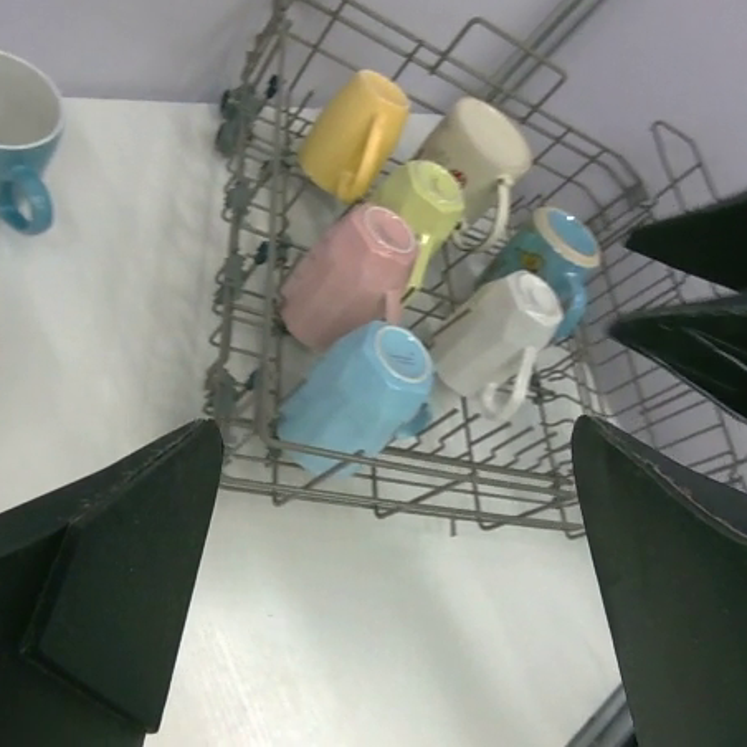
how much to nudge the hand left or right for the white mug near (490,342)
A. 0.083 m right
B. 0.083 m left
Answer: A
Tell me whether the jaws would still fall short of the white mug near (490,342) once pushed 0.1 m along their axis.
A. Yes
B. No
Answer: A
